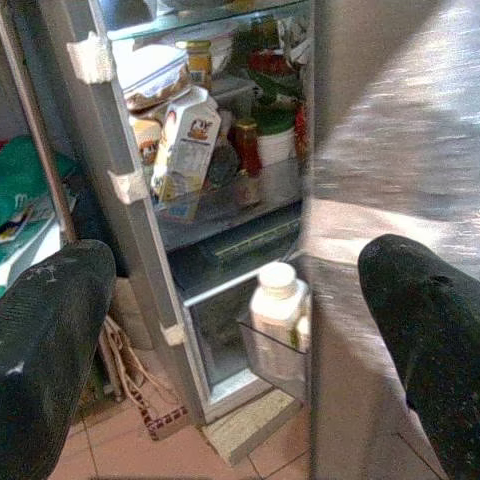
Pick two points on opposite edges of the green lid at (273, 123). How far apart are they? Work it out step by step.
Actual span ≈ 6.9 cm
Edges: (257, 123), (294, 123)
Apparent span = 294 − 257 = 37 px
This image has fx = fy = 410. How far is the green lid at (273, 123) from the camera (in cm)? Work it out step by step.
Depth = focal length × actual span / apparent span = 410 × 6.9 / 37 = 76.5 cm
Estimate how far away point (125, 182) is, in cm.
47.2
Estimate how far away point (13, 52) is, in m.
0.508
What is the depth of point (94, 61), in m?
0.397
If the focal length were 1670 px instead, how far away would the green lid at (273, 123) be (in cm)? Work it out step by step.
Depth = focal length × actual span / apparent span = 1670 × 6.9 / 37 = 311.4 cm
